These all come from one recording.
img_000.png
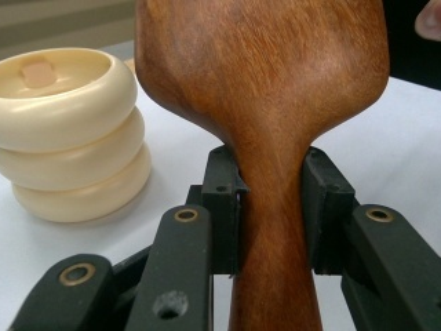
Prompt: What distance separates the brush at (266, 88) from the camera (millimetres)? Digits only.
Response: 78

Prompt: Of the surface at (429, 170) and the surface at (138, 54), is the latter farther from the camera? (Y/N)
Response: N.

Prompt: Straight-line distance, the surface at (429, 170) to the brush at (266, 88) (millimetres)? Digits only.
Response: 264

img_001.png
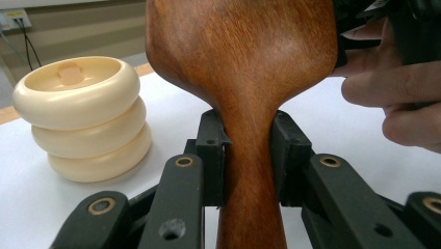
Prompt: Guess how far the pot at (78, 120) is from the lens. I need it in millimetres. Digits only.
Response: 181

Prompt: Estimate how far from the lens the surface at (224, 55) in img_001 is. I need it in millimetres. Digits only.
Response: 79

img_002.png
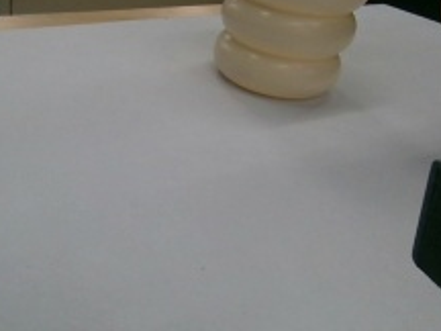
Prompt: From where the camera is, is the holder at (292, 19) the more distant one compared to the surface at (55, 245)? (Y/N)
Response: Y.

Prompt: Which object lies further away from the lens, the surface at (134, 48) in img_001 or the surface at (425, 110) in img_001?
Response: surface at (134, 48) in img_001

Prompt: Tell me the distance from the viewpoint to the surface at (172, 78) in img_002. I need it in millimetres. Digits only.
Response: 358

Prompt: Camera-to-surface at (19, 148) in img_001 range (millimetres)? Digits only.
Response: 270

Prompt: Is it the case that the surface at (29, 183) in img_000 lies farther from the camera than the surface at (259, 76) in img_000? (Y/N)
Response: Y.

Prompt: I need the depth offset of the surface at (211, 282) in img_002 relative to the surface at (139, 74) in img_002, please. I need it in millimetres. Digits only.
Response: -160

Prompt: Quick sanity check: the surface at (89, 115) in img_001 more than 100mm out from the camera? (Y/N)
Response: Y.

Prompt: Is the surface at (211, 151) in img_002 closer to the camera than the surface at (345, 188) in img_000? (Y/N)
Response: N.

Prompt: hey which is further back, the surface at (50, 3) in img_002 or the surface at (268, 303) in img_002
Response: surface at (50, 3) in img_002

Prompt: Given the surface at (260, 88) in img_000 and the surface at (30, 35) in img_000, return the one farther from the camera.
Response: surface at (30, 35) in img_000

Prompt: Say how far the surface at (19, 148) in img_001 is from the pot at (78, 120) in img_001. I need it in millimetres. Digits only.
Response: 160

